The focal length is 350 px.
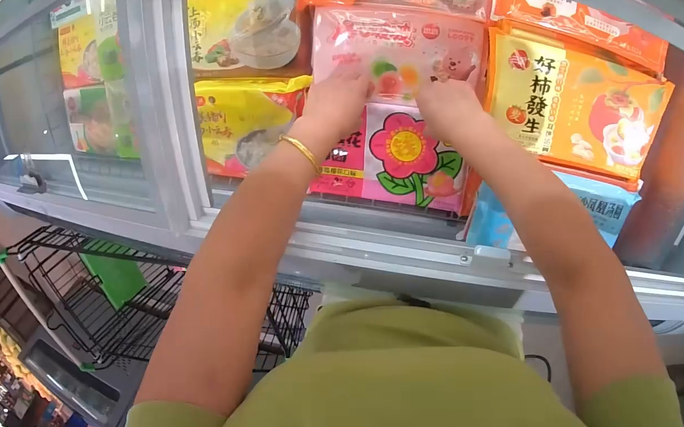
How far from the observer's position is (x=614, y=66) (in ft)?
1.003

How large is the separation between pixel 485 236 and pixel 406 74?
263 mm

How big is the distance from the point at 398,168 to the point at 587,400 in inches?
16.93

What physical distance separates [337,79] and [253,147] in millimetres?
206

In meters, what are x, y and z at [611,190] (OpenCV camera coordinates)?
(0.372, -0.035, 0.369)

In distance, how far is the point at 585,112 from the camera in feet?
1.182

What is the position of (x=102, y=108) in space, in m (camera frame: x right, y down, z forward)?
(-0.610, -0.268, 0.688)

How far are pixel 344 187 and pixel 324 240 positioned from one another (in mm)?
227

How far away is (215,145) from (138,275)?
2.385ft

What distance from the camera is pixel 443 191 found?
0.533 metres

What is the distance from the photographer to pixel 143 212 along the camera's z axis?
1.262 ft

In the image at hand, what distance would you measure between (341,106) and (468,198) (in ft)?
0.861

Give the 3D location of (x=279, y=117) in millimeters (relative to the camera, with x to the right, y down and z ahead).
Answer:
(-96, -146, 506)

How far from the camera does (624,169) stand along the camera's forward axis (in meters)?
0.376

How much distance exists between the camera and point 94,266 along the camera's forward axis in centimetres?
87.8

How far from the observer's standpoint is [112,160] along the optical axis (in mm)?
721

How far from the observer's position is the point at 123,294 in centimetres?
98.2

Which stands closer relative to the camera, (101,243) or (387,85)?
(387,85)

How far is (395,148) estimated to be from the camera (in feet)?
1.711
